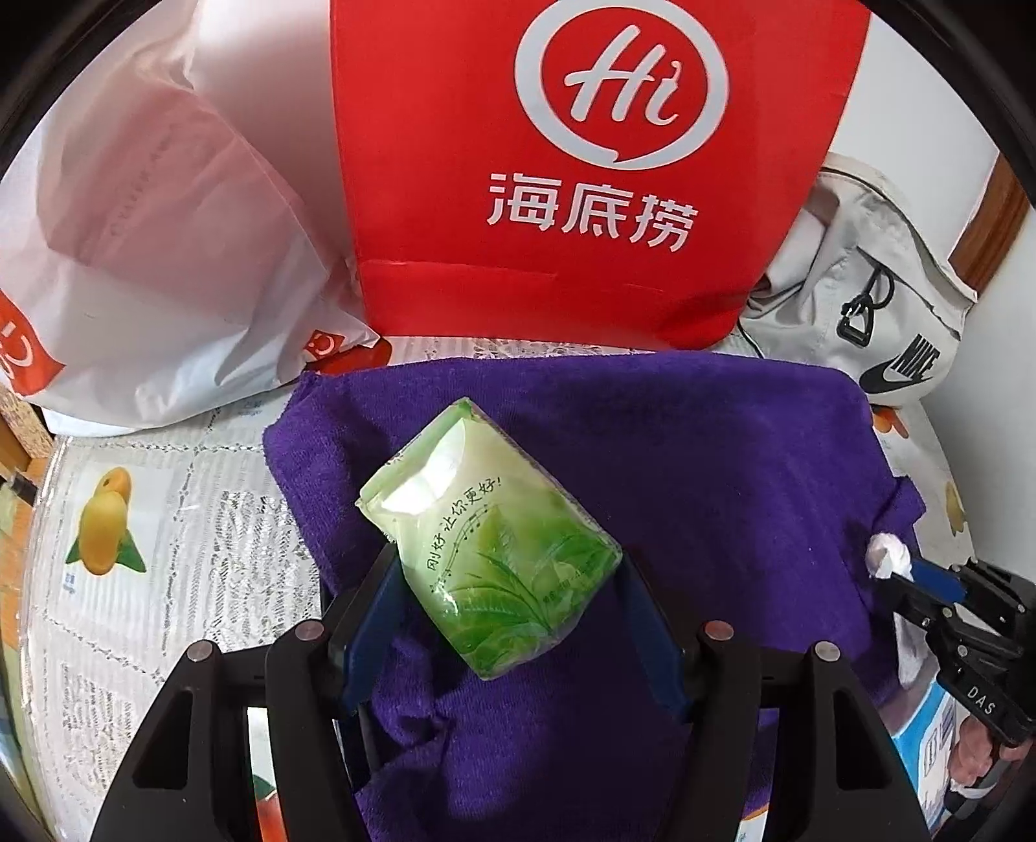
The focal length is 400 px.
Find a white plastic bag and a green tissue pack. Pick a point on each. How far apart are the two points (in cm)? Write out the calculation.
White plastic bag: pixel (243, 296), depth ~ 13.8 cm
Green tissue pack: pixel (505, 562), depth ~ 10.2 cm
Gap in the image plane ~ 15.3 cm
Depth gap = 13.8 - 10.2 = 3.6 cm
Distance = sqrt(gap in the image plane**2 + depth gap**2) = sqrt(15.3**2 + 3.6**2) = 15.7 cm
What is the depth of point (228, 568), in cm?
13.9
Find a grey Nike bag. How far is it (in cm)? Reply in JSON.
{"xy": [807, 308], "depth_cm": 20.8}
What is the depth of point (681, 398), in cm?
19.5
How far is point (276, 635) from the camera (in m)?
0.130
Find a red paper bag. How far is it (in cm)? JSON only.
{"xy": [566, 171], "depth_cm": 13.4}
